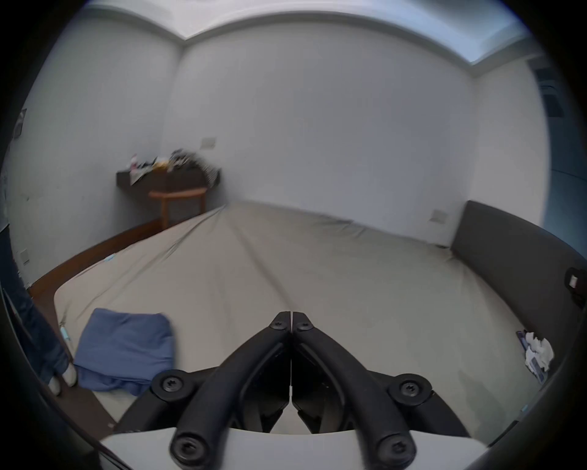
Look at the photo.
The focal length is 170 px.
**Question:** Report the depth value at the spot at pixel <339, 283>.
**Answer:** 60.3 centimetres.

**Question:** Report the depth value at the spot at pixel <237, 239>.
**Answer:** 77.1 centimetres.

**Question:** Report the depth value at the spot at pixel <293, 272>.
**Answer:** 62.0 centimetres.

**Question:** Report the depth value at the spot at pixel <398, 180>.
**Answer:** 116.7 centimetres.

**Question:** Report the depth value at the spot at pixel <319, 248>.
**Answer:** 86.1 centimetres.

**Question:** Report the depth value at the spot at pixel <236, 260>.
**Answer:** 61.4 centimetres.

